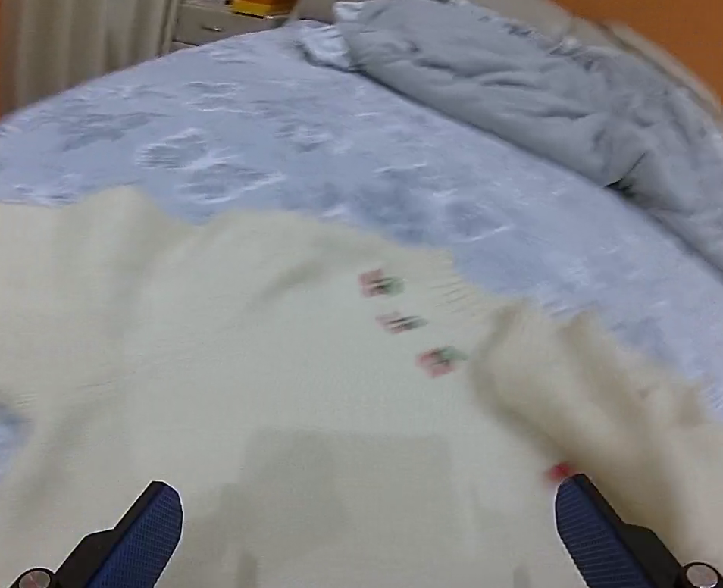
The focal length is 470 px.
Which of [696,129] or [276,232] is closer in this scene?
[276,232]

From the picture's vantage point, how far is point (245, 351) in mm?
228

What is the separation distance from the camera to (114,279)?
236mm

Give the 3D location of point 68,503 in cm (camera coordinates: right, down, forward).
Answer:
(-11.9, 8.0, 14.8)

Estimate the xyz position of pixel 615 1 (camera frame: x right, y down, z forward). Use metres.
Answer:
(1.023, -1.242, 1.448)

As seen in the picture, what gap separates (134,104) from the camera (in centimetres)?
47.0

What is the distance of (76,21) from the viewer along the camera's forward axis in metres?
1.022

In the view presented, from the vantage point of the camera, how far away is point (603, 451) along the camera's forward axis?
232 millimetres

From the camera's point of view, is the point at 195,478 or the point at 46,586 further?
the point at 195,478

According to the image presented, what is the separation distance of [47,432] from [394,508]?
0.161 m

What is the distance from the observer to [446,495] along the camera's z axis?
20.4cm

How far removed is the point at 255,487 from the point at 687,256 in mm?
978

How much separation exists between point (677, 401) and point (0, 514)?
0.481m

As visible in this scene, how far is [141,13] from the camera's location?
1.314 meters

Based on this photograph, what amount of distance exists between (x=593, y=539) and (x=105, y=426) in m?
0.186

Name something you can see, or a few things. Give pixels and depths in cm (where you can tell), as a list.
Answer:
- rumpled grey duvet [556, 89]
- cream knit cardigan [230, 399]: 20.4 cm
- blue bedspread [215, 142]: 44.5 cm

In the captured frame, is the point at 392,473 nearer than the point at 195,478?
No

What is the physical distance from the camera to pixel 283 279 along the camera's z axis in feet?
0.899
